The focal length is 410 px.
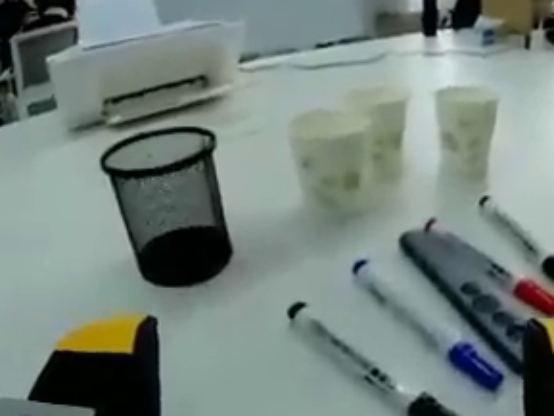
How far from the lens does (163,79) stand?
0.82m

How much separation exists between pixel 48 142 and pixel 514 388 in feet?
2.60

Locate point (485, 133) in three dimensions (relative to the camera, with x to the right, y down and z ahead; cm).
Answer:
(21.1, -7.1, 36.5)

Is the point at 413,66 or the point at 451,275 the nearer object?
the point at 451,275

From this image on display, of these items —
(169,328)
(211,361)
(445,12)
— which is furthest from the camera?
(445,12)

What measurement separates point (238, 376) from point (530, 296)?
185 millimetres

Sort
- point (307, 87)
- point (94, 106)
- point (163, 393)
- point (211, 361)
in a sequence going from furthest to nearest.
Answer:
point (307, 87) > point (94, 106) > point (211, 361) > point (163, 393)

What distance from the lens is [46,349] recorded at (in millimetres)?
242

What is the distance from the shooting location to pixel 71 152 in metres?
0.62

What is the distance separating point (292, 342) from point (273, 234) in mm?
125

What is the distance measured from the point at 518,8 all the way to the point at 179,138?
5.000 ft

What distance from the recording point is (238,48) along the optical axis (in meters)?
0.83

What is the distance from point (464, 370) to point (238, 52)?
2.634 feet

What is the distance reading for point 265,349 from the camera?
0.24m

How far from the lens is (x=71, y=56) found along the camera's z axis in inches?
25.35

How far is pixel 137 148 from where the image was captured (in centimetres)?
31.3

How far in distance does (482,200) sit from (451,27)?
74.01 inches

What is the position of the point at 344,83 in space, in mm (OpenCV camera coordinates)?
(143, -266, 829)

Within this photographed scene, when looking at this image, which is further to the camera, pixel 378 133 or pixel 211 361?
pixel 378 133

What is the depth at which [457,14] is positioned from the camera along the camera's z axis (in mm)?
1576

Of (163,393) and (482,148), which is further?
(482,148)

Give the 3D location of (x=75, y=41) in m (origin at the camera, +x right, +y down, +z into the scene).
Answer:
(-1.140, -0.847, 1.887)

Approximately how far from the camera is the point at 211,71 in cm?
86.6
